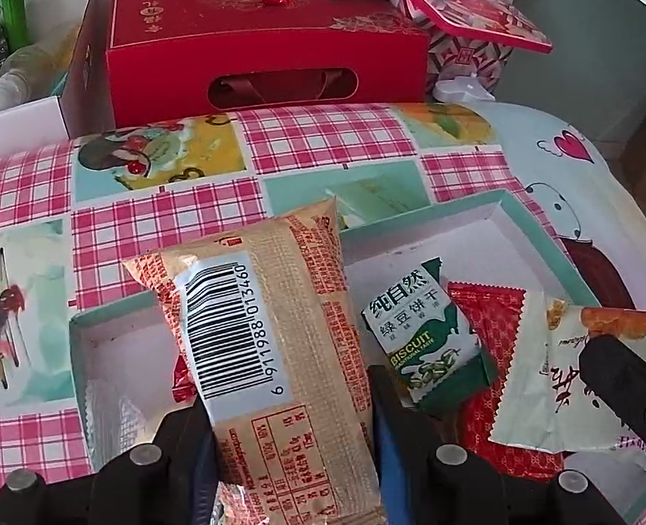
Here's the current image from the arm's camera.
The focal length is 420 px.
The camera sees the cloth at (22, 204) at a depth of 0.223 m.
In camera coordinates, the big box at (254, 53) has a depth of 0.348 m.
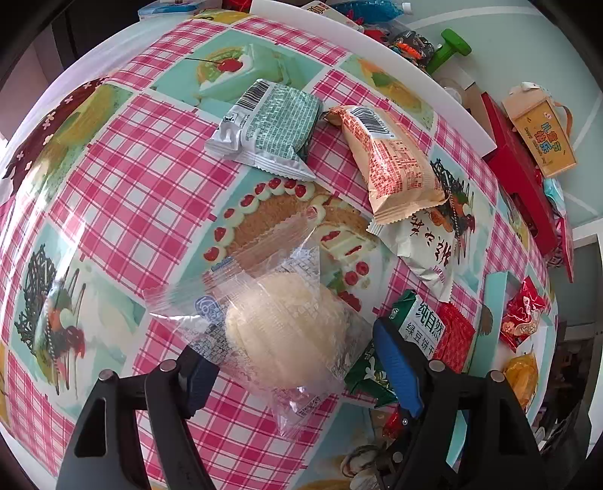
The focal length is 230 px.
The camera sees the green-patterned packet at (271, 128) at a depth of 0.117 m.
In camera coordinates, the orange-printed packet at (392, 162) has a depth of 0.119 m.
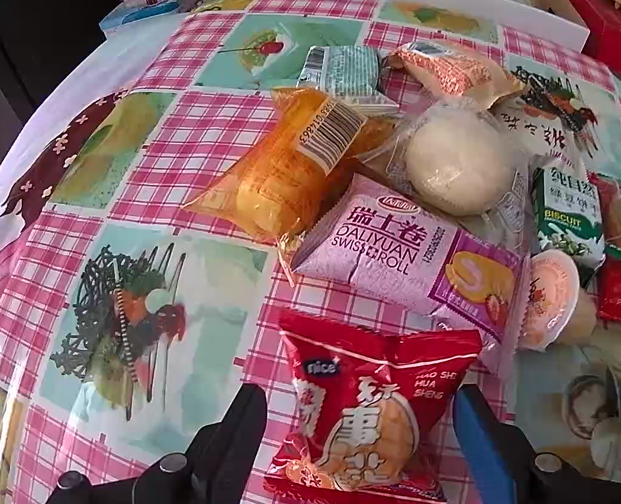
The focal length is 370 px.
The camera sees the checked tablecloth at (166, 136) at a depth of 0.246 m.
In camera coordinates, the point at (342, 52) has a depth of 0.240 m.
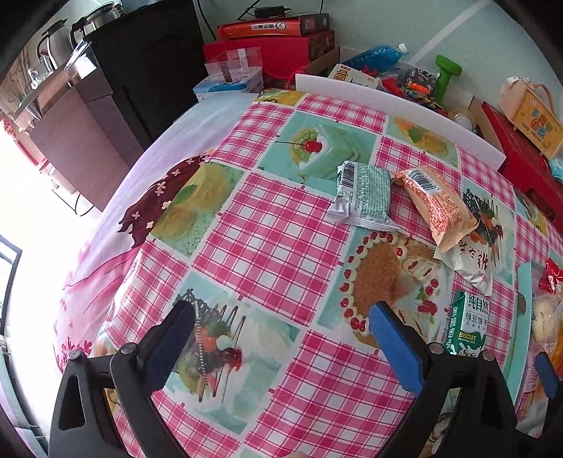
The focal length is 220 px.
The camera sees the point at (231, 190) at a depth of 0.228 m.
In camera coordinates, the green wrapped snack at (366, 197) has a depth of 0.178 m.
